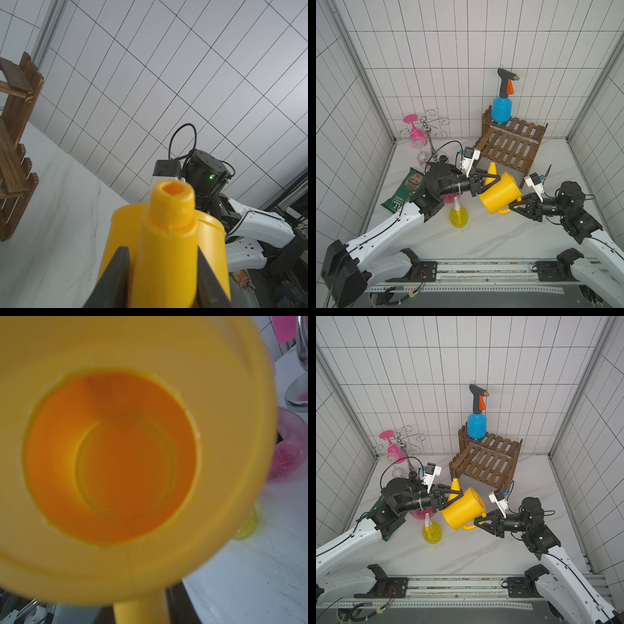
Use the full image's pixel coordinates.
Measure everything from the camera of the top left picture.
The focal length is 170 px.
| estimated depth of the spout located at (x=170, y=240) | 0.06 m |
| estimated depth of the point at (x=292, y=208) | 0.59 m |
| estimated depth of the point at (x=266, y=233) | 0.39 m |
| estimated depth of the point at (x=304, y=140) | 0.57 m |
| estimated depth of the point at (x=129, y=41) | 0.57 m |
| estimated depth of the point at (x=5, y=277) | 0.31 m |
